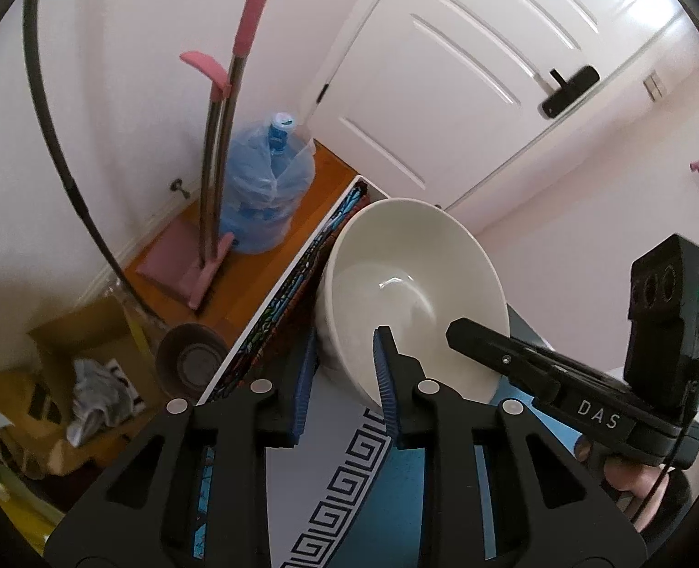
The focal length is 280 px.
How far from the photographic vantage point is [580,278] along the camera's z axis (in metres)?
0.552

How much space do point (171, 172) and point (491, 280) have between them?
30.49 inches

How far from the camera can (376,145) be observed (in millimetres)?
1042

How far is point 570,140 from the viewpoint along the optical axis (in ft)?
2.058

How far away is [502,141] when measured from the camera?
77.6 centimetres

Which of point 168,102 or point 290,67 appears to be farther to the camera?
point 290,67

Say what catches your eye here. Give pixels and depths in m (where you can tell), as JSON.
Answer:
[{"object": "cardboard box", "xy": [71, 376]}, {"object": "brown pot", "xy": [189, 358]}, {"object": "white bowl", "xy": [413, 294], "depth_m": 0.182}, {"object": "white door", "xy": [459, 74], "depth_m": 0.669}, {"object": "pink-handled mop", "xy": [221, 166]}]

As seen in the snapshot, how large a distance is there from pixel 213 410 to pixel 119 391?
0.835m

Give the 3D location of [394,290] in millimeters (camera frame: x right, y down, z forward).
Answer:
(28, 4, 177)

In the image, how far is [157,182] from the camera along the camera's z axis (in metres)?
0.576

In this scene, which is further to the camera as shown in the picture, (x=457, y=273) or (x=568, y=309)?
(x=568, y=309)

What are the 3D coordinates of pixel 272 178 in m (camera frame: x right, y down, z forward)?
(-0.178, -0.242, 0.597)

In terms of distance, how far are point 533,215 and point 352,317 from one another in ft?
3.552

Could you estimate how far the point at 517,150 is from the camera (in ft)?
2.522

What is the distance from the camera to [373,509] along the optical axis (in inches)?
5.08

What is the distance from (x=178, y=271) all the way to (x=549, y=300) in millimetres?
1081

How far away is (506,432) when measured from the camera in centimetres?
5.7

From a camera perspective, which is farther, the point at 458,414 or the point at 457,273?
the point at 457,273
